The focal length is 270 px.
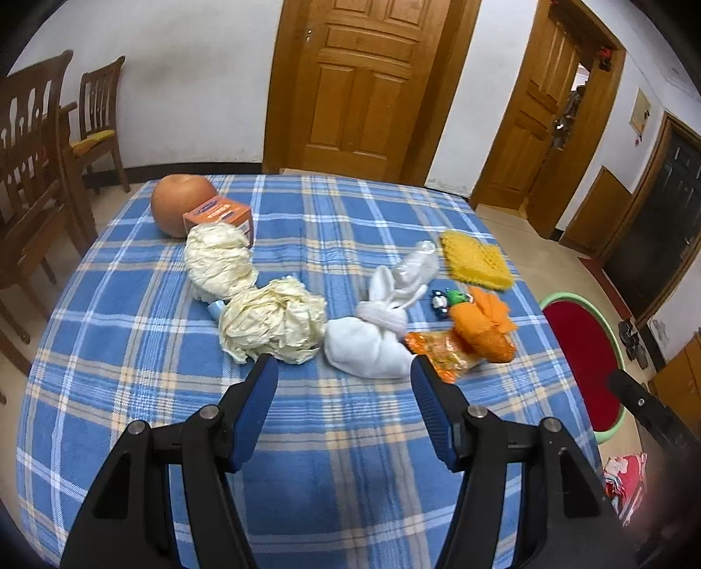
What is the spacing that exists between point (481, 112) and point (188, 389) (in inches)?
68.02

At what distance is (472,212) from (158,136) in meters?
1.712

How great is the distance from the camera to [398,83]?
4.041ft

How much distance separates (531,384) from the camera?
196 millimetres

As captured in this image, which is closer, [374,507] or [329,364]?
[374,507]

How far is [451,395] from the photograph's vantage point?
0.278 feet

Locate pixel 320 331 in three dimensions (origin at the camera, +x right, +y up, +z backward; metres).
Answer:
(-0.017, -0.026, -0.167)

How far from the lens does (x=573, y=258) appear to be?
5.861ft

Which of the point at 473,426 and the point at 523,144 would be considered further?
the point at 523,144

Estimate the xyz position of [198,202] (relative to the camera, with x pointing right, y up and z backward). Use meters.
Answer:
(-0.142, 0.083, -0.220)

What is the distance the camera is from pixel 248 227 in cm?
23.0

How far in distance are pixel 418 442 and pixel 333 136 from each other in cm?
172.2

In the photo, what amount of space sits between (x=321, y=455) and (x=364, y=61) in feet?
5.702

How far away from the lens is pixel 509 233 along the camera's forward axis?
1.689 meters

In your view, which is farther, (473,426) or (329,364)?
(329,364)

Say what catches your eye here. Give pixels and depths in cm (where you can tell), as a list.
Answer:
- clear plastic bag (415, 265)
- blue plaid table (350, 437): 15.1 cm
- orange wrapper (479, 325): 17.2 cm
- small orange box (220, 216)
- tied white bag (372, 338): 16.6 cm

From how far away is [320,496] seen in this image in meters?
0.121

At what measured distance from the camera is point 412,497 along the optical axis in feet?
0.415
